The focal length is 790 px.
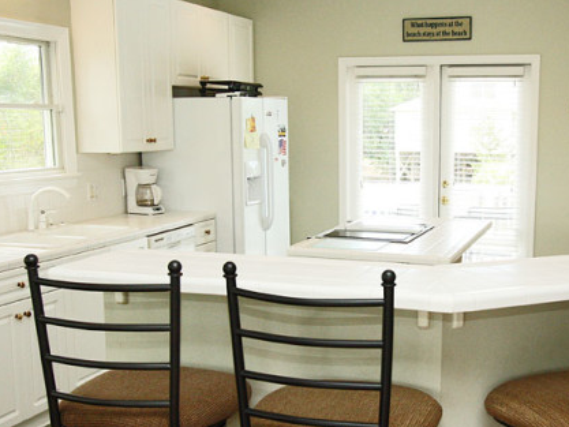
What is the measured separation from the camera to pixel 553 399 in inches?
76.5

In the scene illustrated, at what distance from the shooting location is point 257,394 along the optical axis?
7.68 feet

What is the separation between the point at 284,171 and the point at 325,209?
2.16ft

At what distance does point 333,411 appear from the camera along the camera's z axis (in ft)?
6.22

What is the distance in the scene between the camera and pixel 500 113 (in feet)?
19.9

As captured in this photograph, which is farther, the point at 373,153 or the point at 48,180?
the point at 373,153

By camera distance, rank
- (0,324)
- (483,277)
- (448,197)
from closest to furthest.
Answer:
(483,277) < (0,324) < (448,197)

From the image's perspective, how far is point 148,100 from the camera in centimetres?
532

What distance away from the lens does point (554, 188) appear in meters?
5.92

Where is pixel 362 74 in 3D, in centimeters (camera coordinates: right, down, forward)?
(64, -112, 640)

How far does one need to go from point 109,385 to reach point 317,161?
456 centimetres

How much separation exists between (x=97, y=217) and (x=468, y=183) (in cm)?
285

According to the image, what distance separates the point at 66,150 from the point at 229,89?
124cm

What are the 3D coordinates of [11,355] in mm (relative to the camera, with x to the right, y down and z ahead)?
(-1291, 679, 3844)

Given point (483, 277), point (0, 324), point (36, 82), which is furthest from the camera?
point (36, 82)

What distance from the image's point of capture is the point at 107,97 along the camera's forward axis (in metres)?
5.06

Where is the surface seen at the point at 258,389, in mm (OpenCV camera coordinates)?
(-77, 528, 2348)

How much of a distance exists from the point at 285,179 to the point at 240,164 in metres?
0.73

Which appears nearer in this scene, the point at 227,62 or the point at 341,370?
the point at 341,370

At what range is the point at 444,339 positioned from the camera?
2.10 m

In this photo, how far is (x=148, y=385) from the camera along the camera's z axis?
2.15m

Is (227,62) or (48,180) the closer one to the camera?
(48,180)

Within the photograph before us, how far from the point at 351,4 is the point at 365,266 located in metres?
4.44
